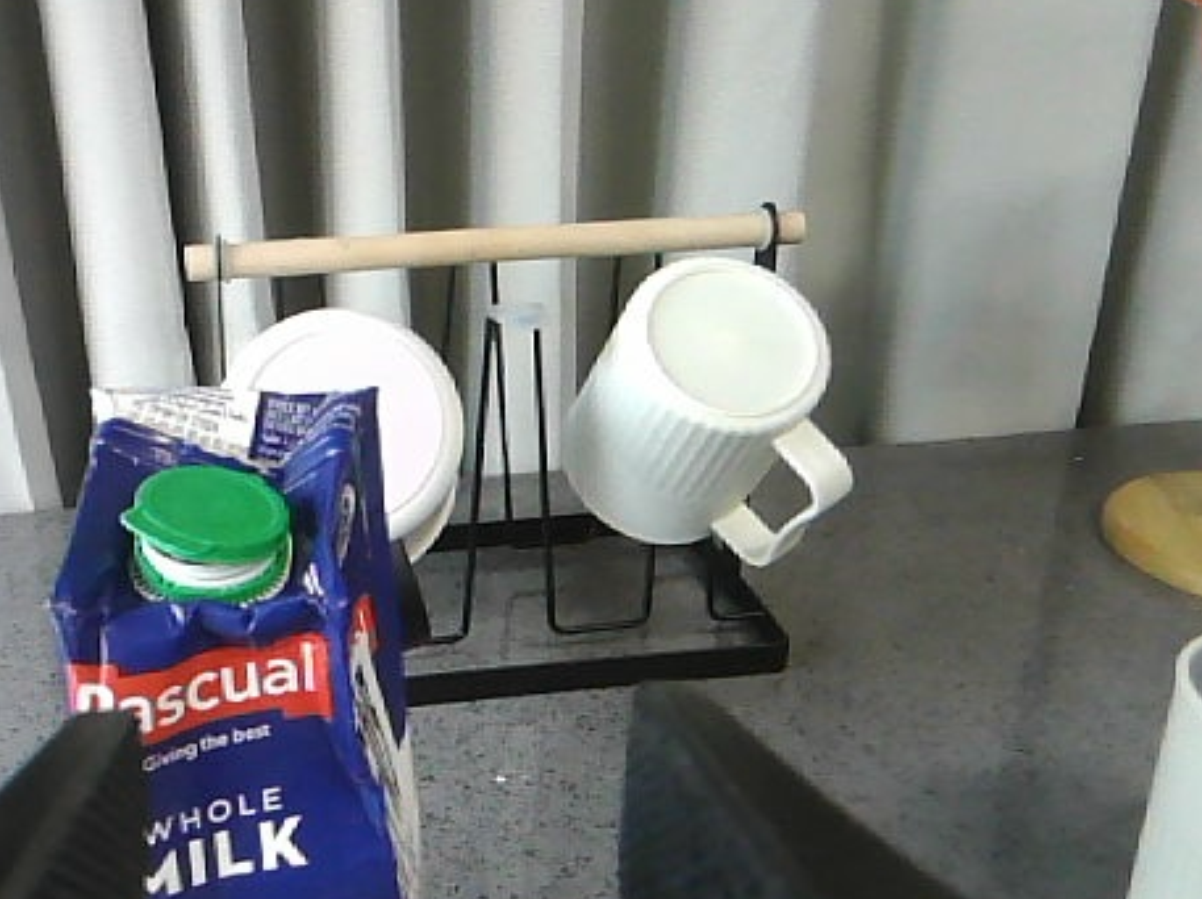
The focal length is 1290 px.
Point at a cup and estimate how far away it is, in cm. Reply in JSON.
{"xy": [708, 379], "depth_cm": 44.9}
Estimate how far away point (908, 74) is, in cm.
65.4
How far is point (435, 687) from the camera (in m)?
0.511
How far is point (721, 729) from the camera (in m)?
0.103
